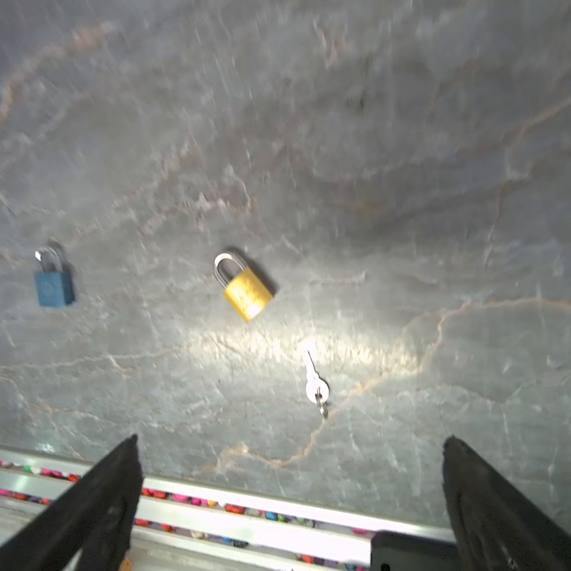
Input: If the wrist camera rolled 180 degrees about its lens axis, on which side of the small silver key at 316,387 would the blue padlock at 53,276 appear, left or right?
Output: Right
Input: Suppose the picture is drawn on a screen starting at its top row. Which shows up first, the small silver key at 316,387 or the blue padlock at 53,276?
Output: The blue padlock
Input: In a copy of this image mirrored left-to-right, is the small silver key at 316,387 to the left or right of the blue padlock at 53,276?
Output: Left
